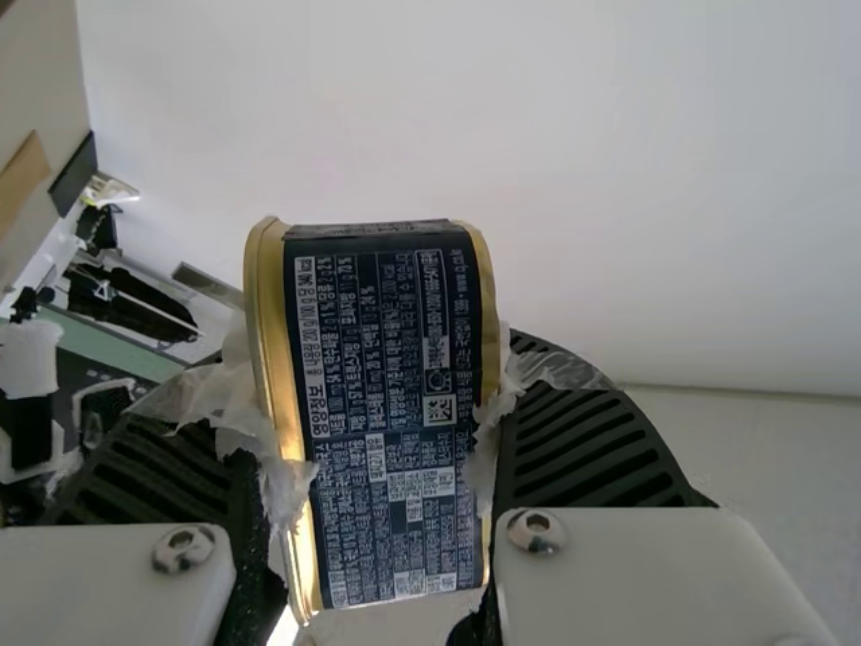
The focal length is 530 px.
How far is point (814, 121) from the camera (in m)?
0.639
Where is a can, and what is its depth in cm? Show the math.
Pixel: (374, 322)
Endpoints: (272, 422), (487, 398)
Size in pixels = sqrt((487 - 272)**2 + (422 - 398)**2) = 216 px
True size ~ 4.2 cm
Depth = focal length * true size / size in pixels = 530 * 4.2 / 216 = 10.3 cm
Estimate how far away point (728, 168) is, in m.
0.715
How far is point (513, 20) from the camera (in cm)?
63.1
